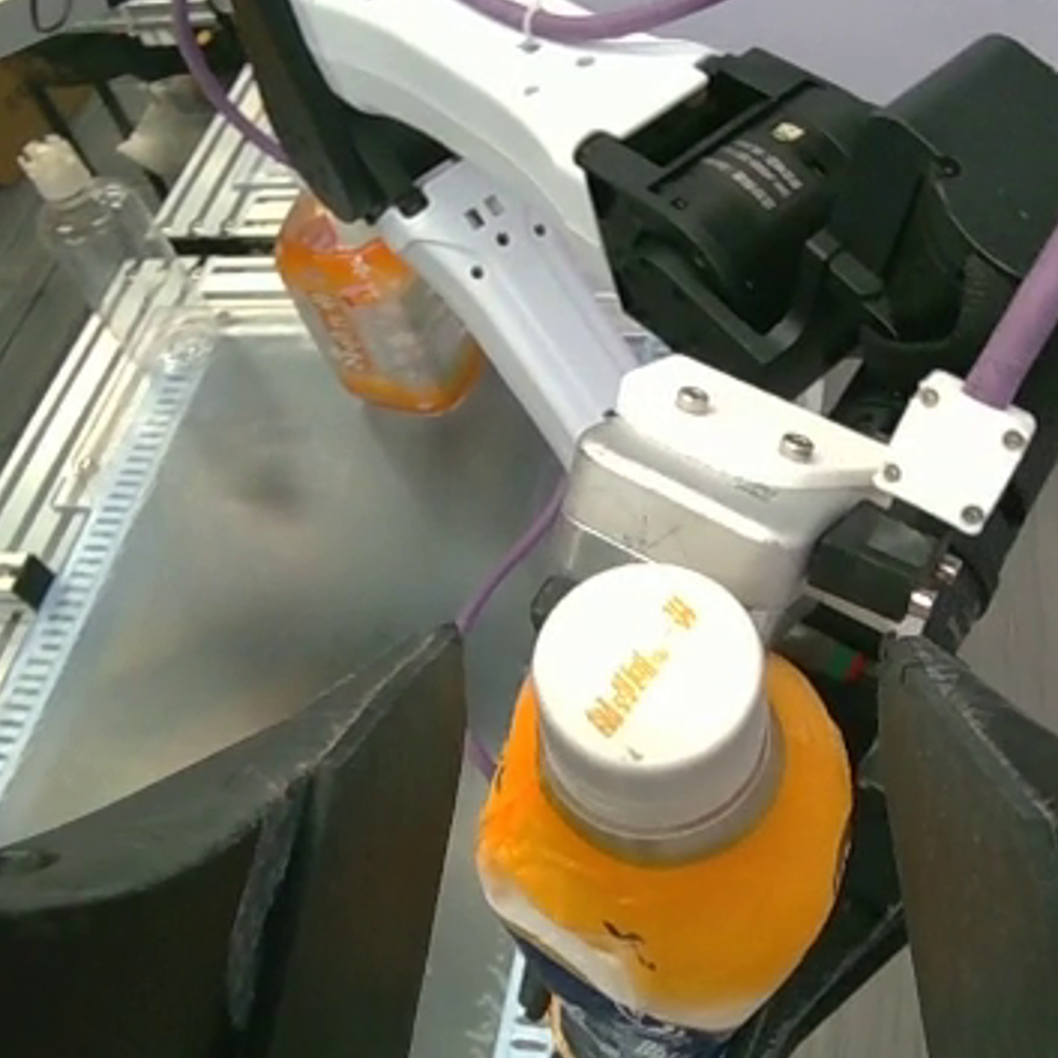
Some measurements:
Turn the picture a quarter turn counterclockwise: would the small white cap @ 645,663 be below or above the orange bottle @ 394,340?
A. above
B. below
A.
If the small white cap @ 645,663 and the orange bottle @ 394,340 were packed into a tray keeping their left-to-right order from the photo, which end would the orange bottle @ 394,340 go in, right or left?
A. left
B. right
A.
